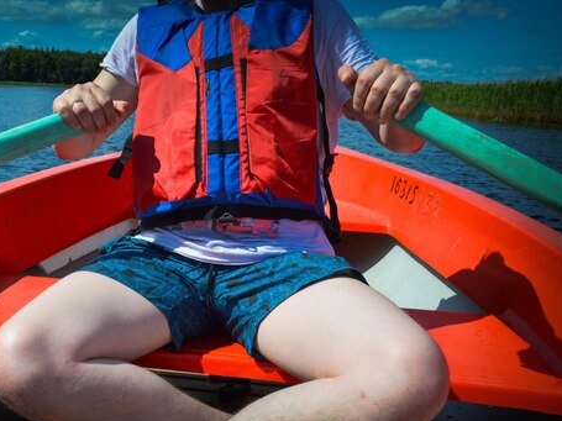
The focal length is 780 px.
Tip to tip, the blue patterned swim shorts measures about 52 centimeters.
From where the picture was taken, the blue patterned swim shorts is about 148 centimeters away.
